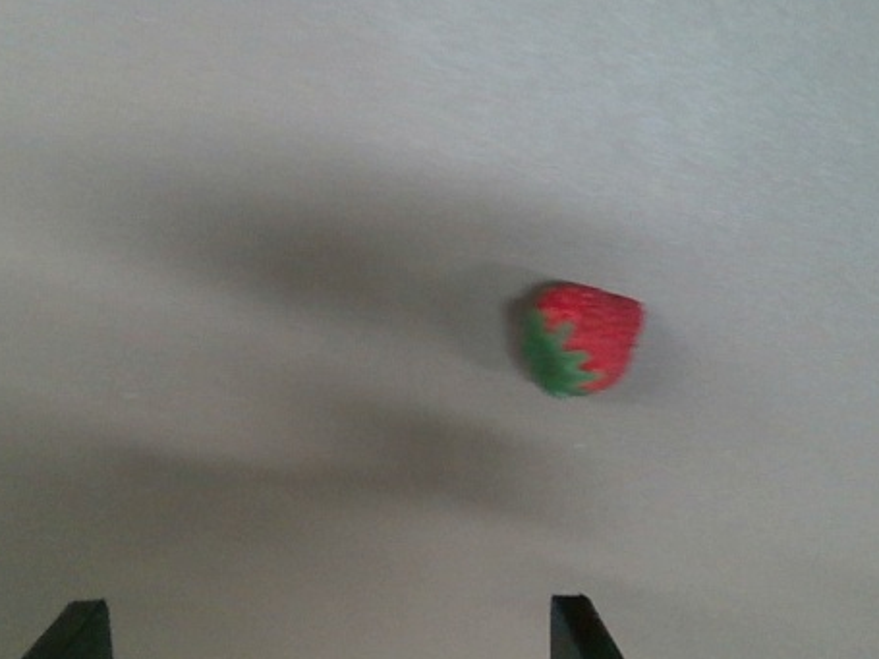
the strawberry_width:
0.03 m
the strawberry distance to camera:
0.20 m
